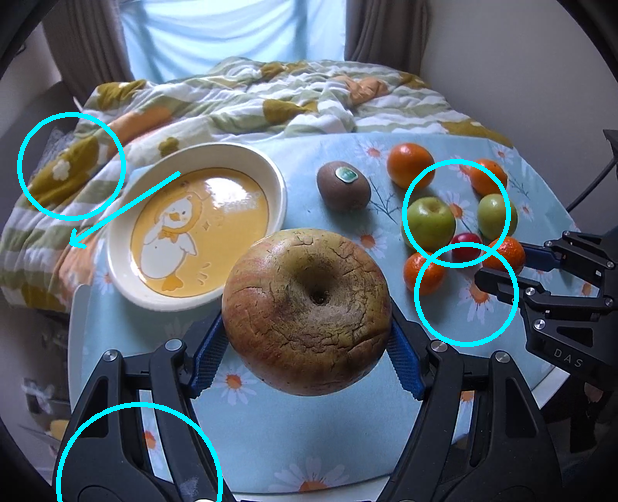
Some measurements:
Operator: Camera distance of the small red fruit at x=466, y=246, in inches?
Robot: About 7.8 inches.
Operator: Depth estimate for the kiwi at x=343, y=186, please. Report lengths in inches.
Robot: Somewhere near 8.6 inches.
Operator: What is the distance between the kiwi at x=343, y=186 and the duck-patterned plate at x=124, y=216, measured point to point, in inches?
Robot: Around 9.6 inches, point to point.
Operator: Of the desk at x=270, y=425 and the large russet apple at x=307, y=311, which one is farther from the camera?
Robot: the desk
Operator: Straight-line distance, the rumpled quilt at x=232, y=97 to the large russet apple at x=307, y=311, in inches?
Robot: That's roughly 32.9 inches.
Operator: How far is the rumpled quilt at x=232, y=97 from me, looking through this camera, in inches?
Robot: Somewhere near 27.3 inches.
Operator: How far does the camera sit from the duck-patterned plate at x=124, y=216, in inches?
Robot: Maybe 8.3 inches.
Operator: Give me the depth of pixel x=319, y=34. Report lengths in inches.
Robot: 41.4 inches, roughly.
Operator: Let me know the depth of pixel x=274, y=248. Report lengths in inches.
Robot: About 3.7 inches from the camera.
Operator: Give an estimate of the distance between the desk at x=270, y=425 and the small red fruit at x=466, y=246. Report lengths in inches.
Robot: Straight line: 9.3 inches.
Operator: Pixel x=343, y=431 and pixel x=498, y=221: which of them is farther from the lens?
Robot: Pixel x=498, y=221 sits farther back.
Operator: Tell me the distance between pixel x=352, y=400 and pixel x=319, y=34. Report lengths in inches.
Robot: Around 63.8 inches.
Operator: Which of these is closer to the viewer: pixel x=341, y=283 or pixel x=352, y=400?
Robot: It looks like pixel x=341, y=283 is nearer.
